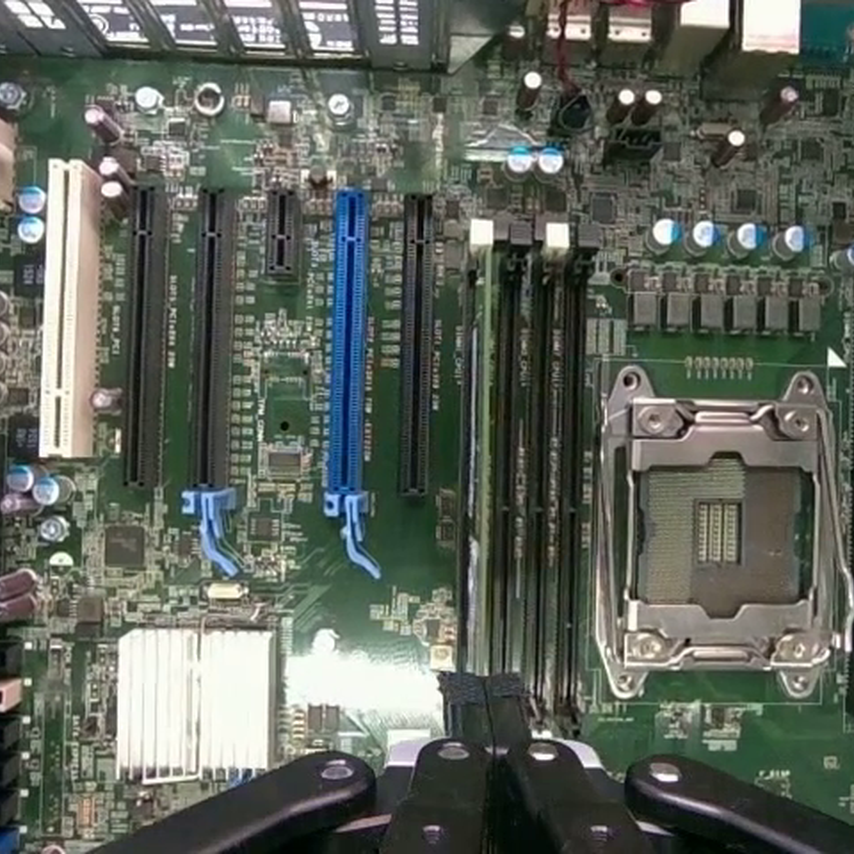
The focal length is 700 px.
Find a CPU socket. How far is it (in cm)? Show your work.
Position in the image: (721, 538)
Edge pixels: (725, 401), (725, 668)
Span in pixels = 668 - 401 = 267 px
Physical span: about 8.4 cm
Distance from the camera = focal length * physical span / span in pixels = 700 * 8.4 / 267 = 22.0 cm
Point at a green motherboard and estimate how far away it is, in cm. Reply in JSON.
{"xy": [362, 641], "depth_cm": 21.9}
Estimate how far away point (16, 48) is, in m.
0.215
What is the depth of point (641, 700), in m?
0.222
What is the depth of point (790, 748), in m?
0.224
